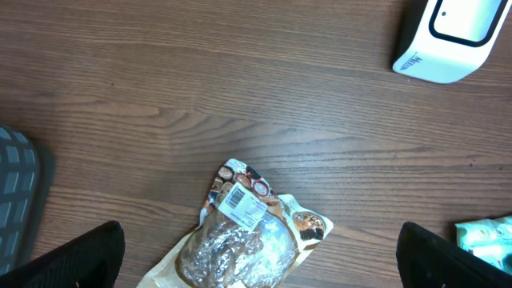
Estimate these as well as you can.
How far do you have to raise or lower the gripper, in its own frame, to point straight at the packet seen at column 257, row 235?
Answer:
down: 159 millimetres
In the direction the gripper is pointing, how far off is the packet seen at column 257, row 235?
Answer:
158 millimetres
